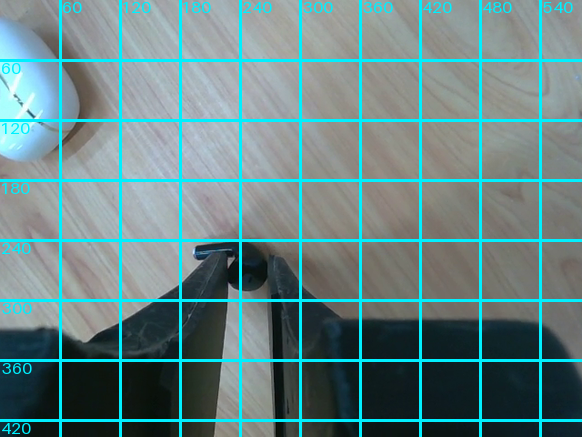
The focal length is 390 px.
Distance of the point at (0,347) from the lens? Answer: Maybe 3.1cm.
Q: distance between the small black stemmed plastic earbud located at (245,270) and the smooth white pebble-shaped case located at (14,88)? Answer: It's about 11.2cm.
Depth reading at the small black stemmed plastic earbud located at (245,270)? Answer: Close to 14.7cm.
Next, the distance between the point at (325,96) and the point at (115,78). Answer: The distance is about 8.8cm.
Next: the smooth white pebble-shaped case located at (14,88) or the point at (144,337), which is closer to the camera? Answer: The point at (144,337) is in front.
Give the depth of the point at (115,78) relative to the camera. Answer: 15.7cm from the camera.
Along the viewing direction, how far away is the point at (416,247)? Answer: Roughly 14.5cm.
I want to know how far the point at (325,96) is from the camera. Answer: Close to 14.3cm.
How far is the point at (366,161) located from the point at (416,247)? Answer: About 3.6cm, straight-line.
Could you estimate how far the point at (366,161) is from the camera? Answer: It's about 14.4cm away.
